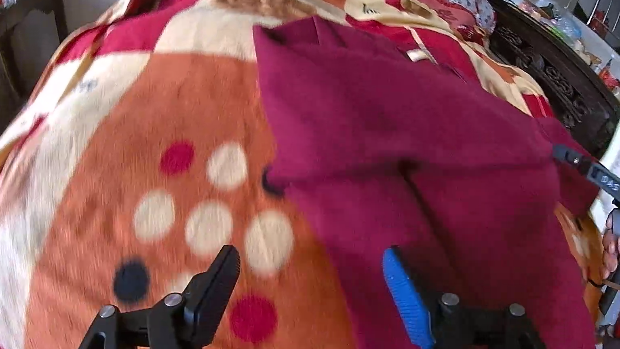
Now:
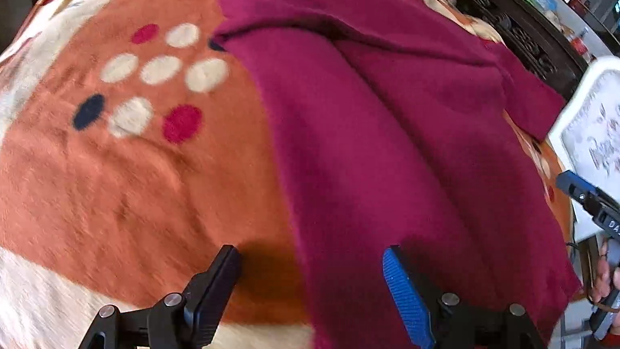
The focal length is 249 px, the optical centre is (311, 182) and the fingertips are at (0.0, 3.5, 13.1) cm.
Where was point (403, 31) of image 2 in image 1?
[472, 140]
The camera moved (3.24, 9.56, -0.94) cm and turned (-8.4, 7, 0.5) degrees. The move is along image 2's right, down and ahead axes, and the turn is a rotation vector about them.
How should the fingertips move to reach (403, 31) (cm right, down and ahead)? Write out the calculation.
Match in image 1: (472, 140)
Lens distortion: too large to triangulate
Depth by eye ≈ 22.1 cm
Right of the camera ≈ 10.0 cm
Down from the camera ≈ -16.5 cm
Offset = (right, down, depth) - fingertips = (10.0, -16.5, 22.1) - (0.0, 3.5, 13.1) = (10.0, -20.0, 9.0) cm
Between the fingers? no
